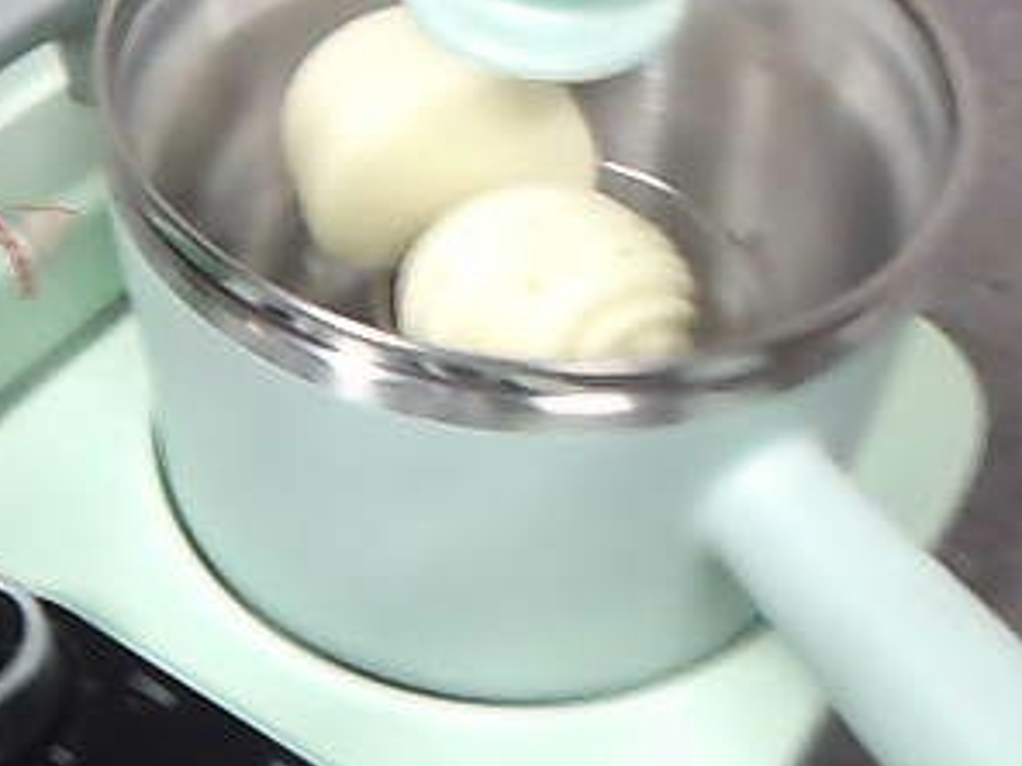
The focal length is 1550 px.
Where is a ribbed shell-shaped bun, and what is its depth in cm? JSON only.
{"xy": [554, 284], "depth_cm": 28.5}
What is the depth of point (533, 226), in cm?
29.2
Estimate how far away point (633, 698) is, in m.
0.306
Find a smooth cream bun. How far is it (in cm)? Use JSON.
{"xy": [398, 122], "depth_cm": 30.8}
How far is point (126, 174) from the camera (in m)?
0.260
